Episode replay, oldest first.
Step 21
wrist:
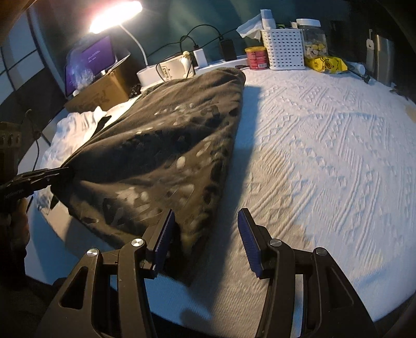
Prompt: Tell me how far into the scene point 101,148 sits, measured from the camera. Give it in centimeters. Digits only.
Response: 16.6

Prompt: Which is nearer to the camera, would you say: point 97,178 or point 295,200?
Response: point 295,200

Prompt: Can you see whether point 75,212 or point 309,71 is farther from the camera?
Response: point 309,71

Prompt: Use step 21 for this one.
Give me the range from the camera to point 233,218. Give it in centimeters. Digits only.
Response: 13.3

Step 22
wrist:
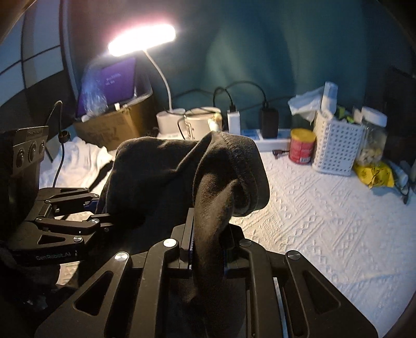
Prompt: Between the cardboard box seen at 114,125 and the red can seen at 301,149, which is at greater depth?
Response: cardboard box

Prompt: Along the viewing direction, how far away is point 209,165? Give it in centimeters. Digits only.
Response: 11.4

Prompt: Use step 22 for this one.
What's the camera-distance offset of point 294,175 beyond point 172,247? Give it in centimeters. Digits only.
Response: 20.8

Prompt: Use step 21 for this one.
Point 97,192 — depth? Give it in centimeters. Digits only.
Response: 14.8

